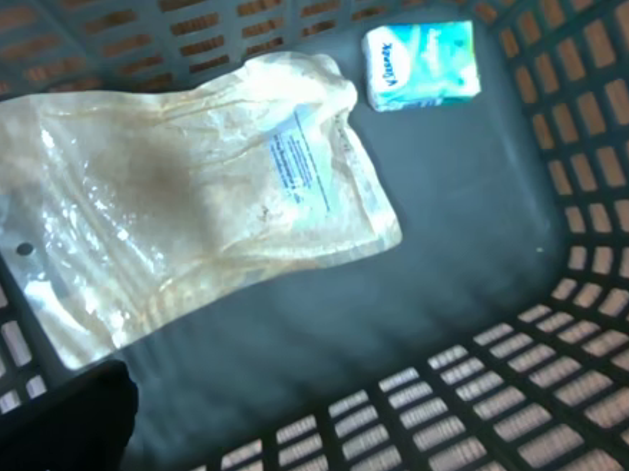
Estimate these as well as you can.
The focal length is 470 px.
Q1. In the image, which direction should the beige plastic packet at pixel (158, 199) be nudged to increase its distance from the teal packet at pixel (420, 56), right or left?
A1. Left

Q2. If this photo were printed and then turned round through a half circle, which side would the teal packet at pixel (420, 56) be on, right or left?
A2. Left

